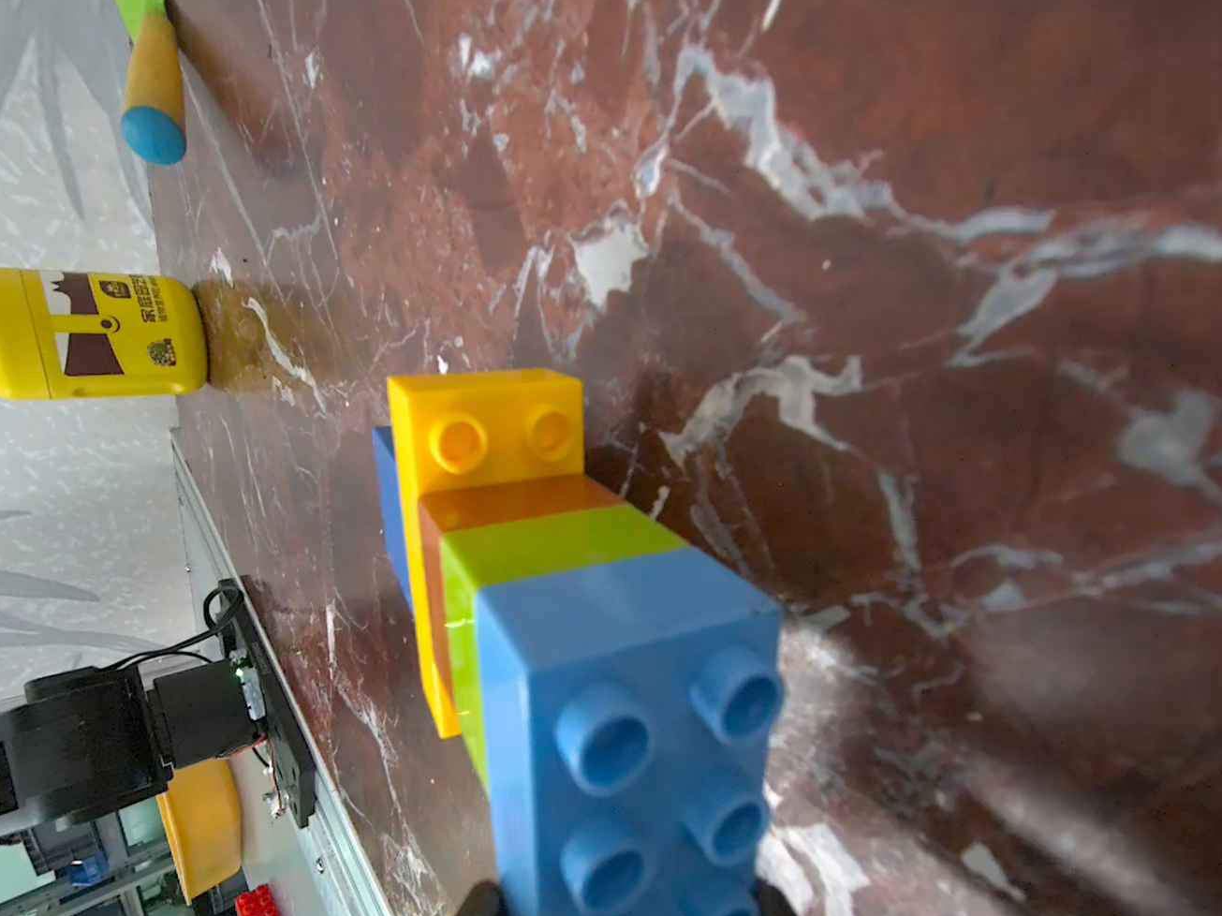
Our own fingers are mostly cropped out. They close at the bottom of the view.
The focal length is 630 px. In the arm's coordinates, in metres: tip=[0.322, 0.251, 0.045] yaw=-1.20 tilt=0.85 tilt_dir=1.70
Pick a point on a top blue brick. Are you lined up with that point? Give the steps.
Top blue brick: pixel (632, 687)
Going straight down, the gripper lands at: (778, 793)
Gap right in the image ≈ 0.013 m (measured parallel to the ground, though from here the point appears left of the landing spot)
Gap up in the image ≈ 0.043 m
Image right, in the arm's axes = (cos(yaw), sin(yaw)) = (cos(-1.20), sin(-1.20)) = (0.362, -0.932)
Image up, in the arm's axes = (-sin(yaw), cos(yaw)) = (0.932, 0.362)
Move = gap right × image right + gap up × image up = 0.013 × (0.362, -0.932) + 0.043 × (0.932, 0.362) = (0.045, 0.003) m
Goal = tip + move = (0.322, 0.251) + (0.045, 0.003) = (0.367, 0.254) m
Length of the move = √(0.045² + 0.003²) = 0.045 m
Lined up (within 0.02 m)? 0.045 ≥ 0.02, so no
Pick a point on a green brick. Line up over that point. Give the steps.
Green brick: pixel (538, 554)
Going straight down, the gripper lands at: (778, 793)
Gap right in the image ≈ -0.011 m
Gap up in the image ≈ 0.051 m
Image right, in the arm's axes = (cos(yaw), sin(yaw)) = (cos(-1.20), sin(-1.20)) = (0.362, -0.932)
Image up, in the arm's axes = (-sin(yaw), cos(yaw)) = (0.932, 0.362)
Move = gap right × image right + gap up × image up = -0.011 × (0.362, -0.932) + 0.051 × (0.932, 0.362) = (0.044, 0.029) m
Goal = tip + move = (0.322, 0.251) + (0.044, 0.029) = (0.366, 0.280) m
Length of the move = √(0.044² + 0.029²) = 0.053 m
Lined up before moving (within 0.02 m)? 0.053 ≥ 0.02, so no
